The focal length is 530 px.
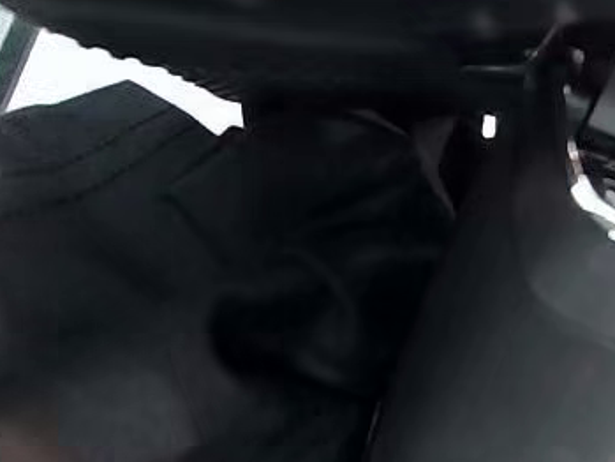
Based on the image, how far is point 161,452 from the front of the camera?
8.7 cm

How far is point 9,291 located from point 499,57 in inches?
3.36

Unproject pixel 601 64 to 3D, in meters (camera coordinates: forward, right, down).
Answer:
(0.056, 0.034, -0.019)

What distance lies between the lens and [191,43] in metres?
0.07

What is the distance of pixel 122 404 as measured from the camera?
90 millimetres

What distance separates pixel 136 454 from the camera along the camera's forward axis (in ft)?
0.29

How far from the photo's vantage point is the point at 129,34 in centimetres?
6.9

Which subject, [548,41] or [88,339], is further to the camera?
[88,339]

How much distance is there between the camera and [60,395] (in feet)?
0.30

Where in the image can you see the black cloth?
(97, 350)

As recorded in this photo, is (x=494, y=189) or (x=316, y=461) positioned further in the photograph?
(x=316, y=461)

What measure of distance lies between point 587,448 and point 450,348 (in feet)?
0.07

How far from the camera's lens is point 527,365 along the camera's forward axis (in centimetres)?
5.8

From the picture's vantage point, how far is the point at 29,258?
0.10 meters

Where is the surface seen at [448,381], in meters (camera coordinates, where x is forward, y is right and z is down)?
(0.065, 0.018, 0.019)
